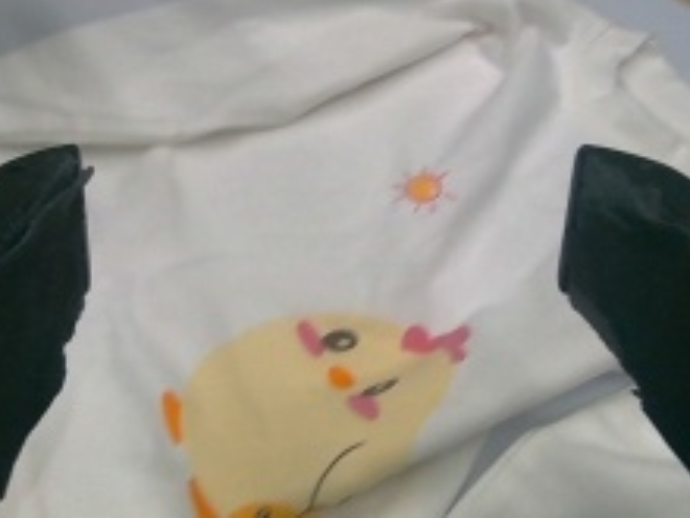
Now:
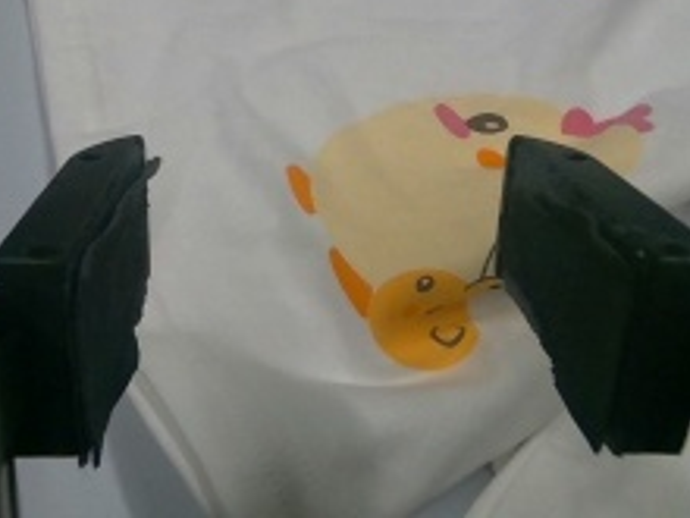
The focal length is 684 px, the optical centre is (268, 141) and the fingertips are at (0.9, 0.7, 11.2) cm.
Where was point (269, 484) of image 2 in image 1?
out of view
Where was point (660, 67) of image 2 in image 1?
[488, 283]
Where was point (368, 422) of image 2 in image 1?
out of view
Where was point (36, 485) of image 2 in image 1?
out of view
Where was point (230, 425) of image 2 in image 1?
out of view
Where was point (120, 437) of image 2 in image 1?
out of view
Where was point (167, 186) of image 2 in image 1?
[64, 409]
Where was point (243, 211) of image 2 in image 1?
[121, 440]
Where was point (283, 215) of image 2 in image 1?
[155, 444]
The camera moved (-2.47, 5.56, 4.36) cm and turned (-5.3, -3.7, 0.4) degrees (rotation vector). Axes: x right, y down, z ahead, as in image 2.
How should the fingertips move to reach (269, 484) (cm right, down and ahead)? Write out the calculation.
Match in image 1: out of view, so can't triangulate
Estimated depth ≈ 14.2 cm
Right of the camera = (x - centre x) × depth / focal length = (269 - 268) × 14.2 / 684 = 0.0 cm
Down from the camera = (y - centre y) × depth / focal length = (484 - 141) × 14.2 / 684 = 7.1 cm
From the fingertips = (right, down, depth) - fingertips = (0.0, 7.1, 14.2) - (0.9, 0.7, 11.2) = (-0.9, 6.4, 3.0) cm
Between the fingers? no
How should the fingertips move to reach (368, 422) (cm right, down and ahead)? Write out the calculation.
Match in image 1: out of view, so can't triangulate
Estimated depth ≈ 15.0 cm
Right of the camera = (x - centre x) × depth / focal length = (368 - 268) × 15.0 / 684 = 2.2 cm
Down from the camera = (y - centre y) × depth / focal length = (422 - 141) × 15.0 / 684 = 6.2 cm
From the fingertips = (right, down, depth) - fingertips = (2.2, 6.2, 15.0) - (0.9, 0.7, 11.2) = (1.3, 5.5, 3.8) cm
Between the fingers? no
